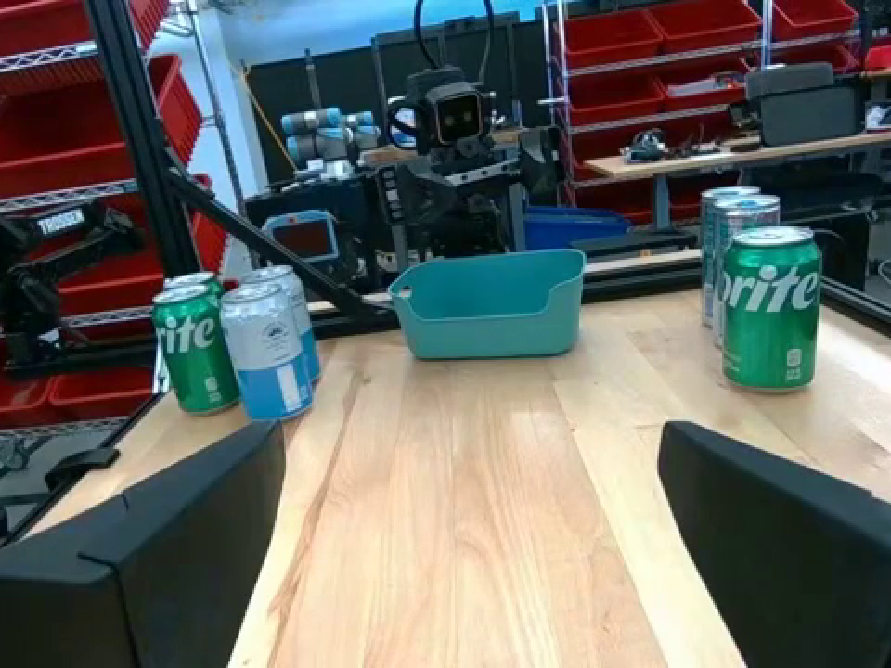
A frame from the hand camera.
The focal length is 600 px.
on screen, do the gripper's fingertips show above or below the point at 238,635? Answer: above
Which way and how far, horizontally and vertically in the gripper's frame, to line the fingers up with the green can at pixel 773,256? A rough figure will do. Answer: 25 centimeters to the right; 4 centimeters down
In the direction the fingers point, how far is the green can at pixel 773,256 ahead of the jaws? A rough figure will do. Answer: 33 centimeters
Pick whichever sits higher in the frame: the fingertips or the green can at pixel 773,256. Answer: the green can at pixel 773,256
